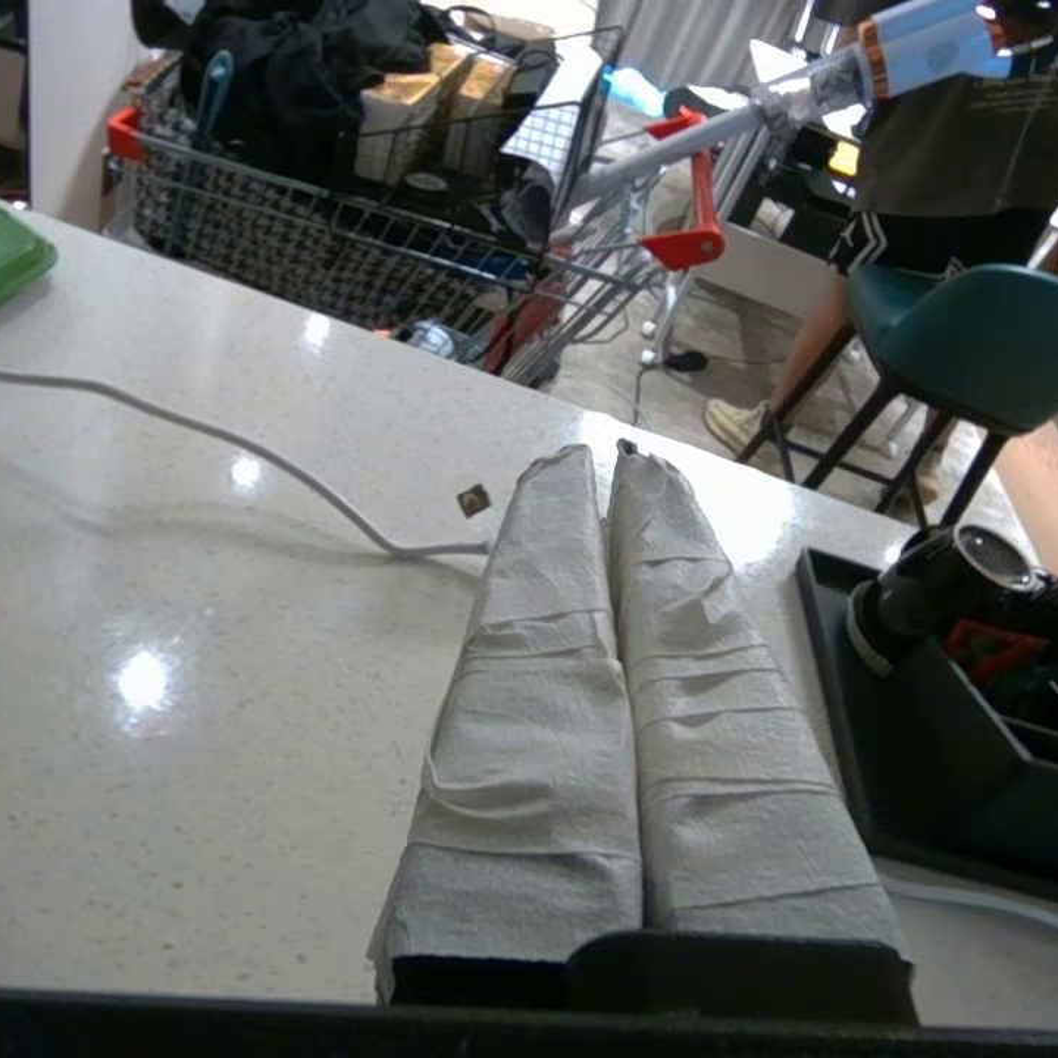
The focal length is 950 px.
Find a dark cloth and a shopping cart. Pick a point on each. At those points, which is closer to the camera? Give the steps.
Dark cloth: at (916, 244), depth: about 191.7 cm
Shopping cart: at (366, 252), depth: about 110.3 cm
Compare the depths: 110.3 < 191.7
Closer: shopping cart
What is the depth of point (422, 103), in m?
1.07
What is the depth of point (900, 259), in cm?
194.5
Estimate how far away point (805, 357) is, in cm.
218.2
